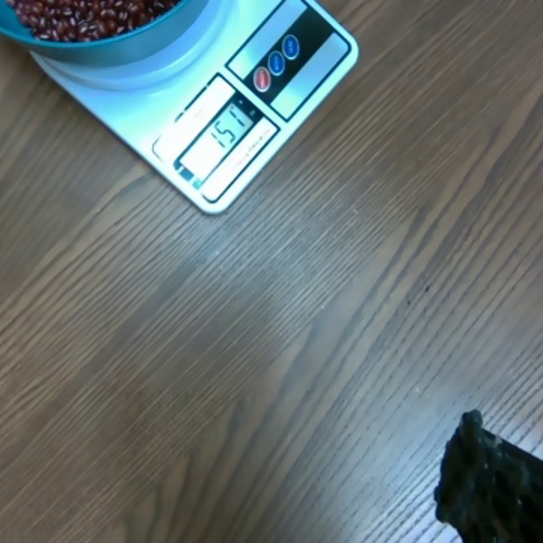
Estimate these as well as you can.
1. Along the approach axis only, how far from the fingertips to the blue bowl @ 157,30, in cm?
21.9 centimetres.
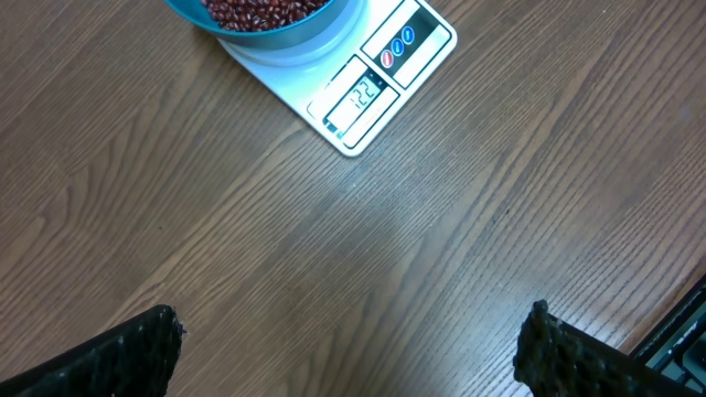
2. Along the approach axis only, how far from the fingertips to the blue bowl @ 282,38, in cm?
21.8 centimetres.
